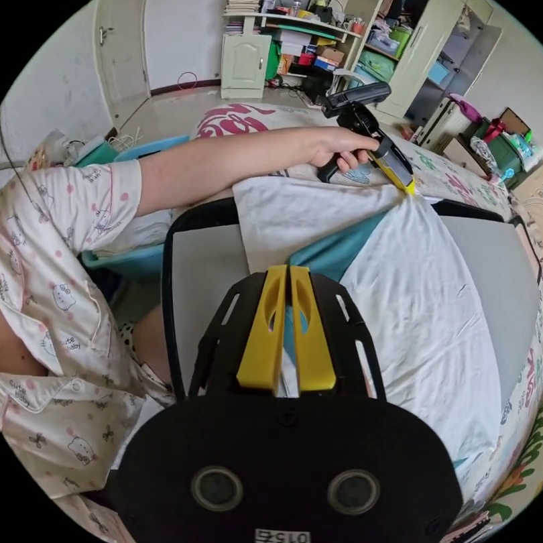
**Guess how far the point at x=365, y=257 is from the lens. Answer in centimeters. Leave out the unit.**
25.3

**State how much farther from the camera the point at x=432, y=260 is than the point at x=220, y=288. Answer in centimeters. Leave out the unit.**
3.8

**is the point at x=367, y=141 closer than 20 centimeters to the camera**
no

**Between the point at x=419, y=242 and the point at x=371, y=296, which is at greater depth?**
point at x=419, y=242

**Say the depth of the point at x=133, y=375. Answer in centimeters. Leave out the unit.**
39.9

